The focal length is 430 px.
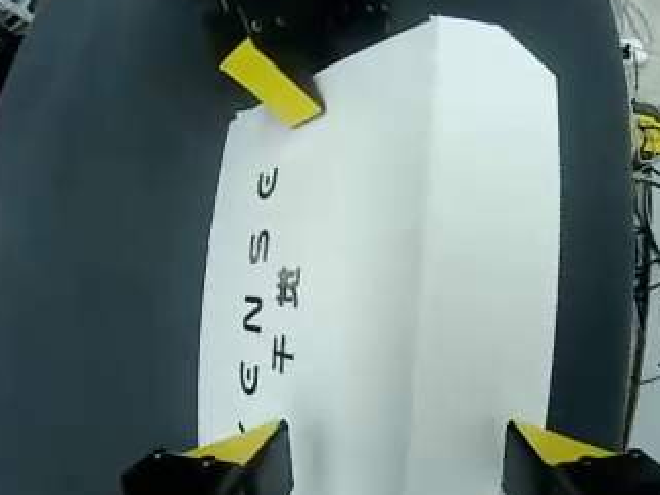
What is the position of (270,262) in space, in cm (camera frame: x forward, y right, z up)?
(16.9, -2.3, -0.6)

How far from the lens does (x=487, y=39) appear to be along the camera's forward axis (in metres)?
0.130

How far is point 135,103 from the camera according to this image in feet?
1.065

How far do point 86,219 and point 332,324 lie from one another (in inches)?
11.23

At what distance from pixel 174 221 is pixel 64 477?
0.890ft

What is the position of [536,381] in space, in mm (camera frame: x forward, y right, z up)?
(115, 62, -41)

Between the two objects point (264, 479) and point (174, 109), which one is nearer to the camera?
point (264, 479)

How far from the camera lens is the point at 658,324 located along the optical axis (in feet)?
2.292

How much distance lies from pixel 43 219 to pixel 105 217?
0.345 ft

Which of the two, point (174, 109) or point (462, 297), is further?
point (174, 109)

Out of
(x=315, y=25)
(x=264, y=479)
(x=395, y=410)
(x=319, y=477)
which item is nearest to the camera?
(x=264, y=479)

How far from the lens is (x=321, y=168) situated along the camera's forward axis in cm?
15.6

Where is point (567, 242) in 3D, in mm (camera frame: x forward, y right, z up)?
(197, 120, 4)

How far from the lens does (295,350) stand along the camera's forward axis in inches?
5.82

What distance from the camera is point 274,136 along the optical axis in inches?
7.31

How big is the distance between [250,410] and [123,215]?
0.686 feet

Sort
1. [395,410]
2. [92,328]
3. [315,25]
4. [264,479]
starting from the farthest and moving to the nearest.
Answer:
[92,328] > [315,25] > [395,410] > [264,479]

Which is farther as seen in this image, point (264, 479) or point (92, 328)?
point (92, 328)

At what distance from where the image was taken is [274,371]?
0.156 m

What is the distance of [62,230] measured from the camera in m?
0.336

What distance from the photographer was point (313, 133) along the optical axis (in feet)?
0.537

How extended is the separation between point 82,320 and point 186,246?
0.419 feet

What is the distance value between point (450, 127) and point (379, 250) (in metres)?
0.042
